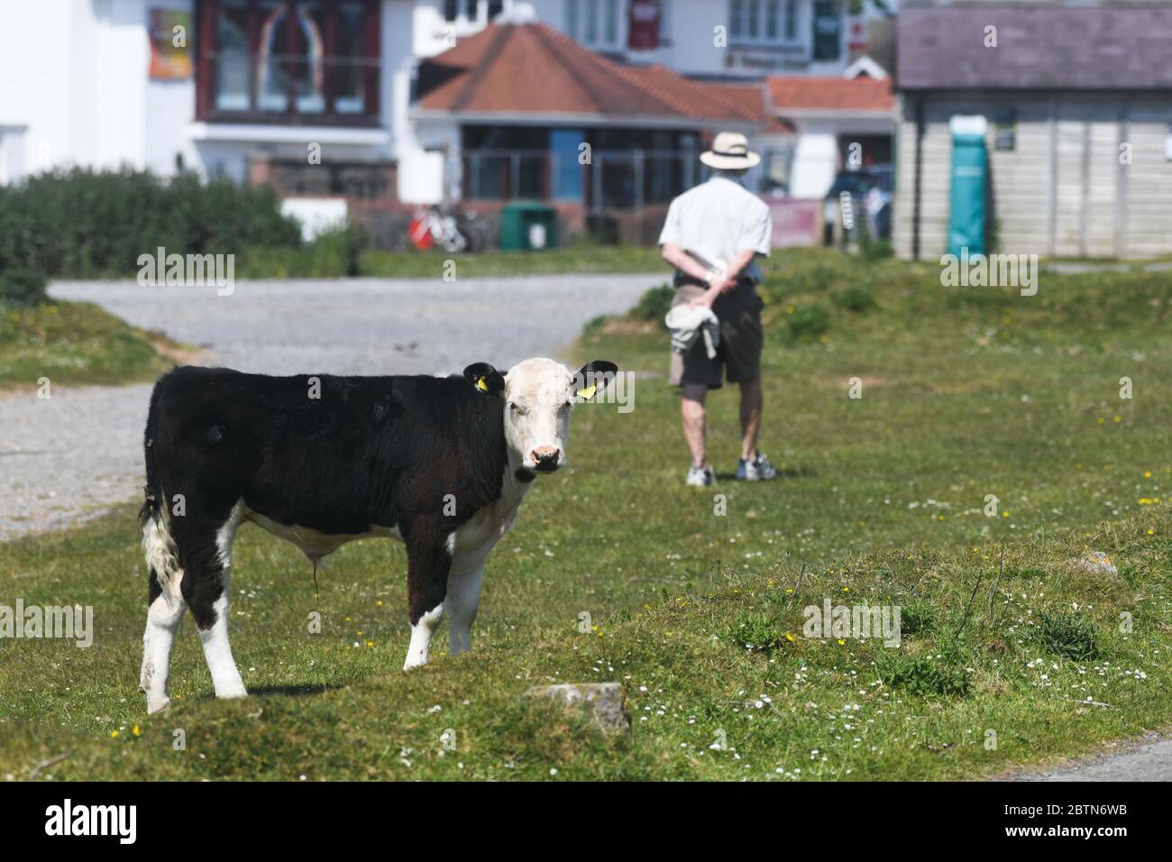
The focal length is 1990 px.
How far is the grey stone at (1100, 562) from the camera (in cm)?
1135.2
